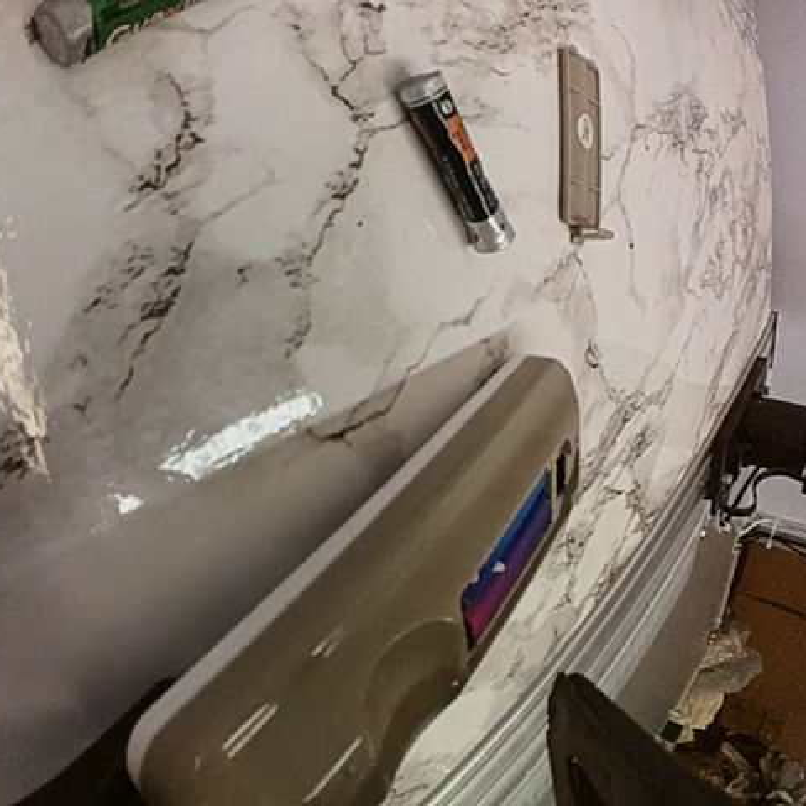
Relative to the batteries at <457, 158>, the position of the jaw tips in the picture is lower.
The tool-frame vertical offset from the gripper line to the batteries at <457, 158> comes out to 9.0 centimetres up.
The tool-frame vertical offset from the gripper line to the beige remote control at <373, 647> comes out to 2.0 centimetres up.
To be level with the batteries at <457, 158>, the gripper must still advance 5.4 centimetres.
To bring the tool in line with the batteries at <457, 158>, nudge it right.
